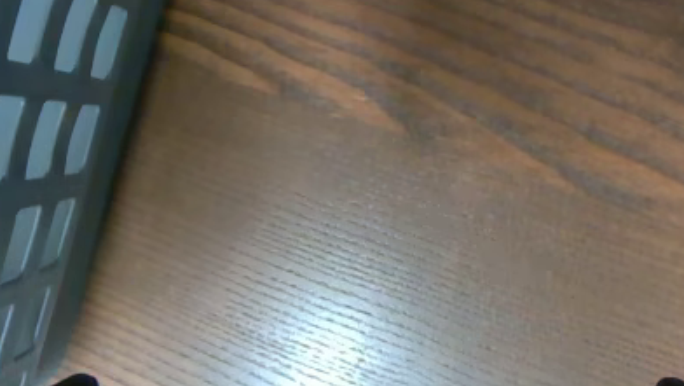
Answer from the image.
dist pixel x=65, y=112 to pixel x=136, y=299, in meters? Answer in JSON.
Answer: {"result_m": 0.109}
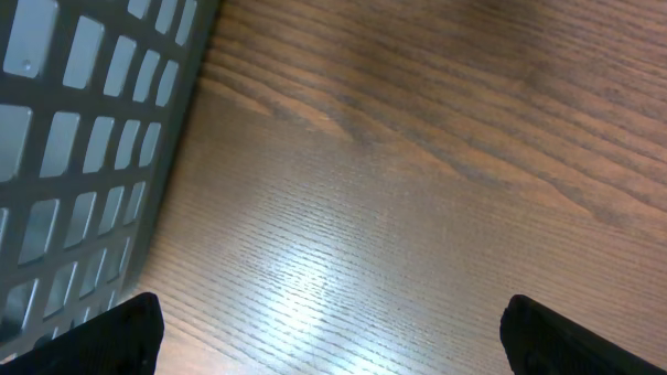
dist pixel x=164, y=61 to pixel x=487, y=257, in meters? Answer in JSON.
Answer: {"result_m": 0.233}
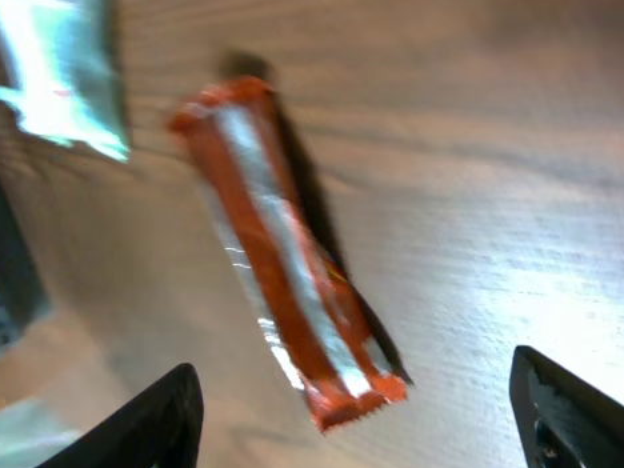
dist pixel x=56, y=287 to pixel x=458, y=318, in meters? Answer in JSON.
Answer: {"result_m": 0.475}
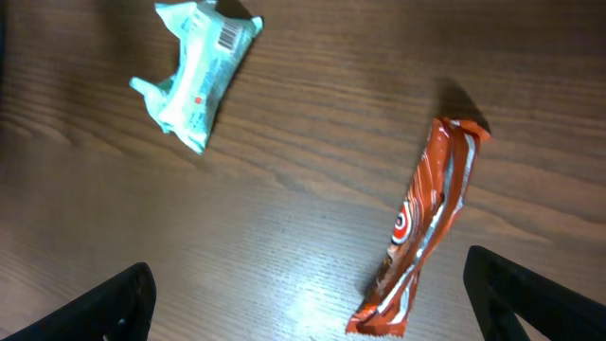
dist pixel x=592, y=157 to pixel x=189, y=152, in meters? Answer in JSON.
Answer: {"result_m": 0.313}
